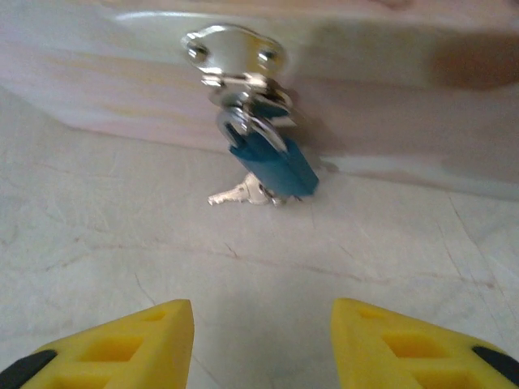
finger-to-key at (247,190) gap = 0.061 metres.
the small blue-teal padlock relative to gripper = Right by 0.004 metres, up by 0.040 metres, forward by 0.025 metres.
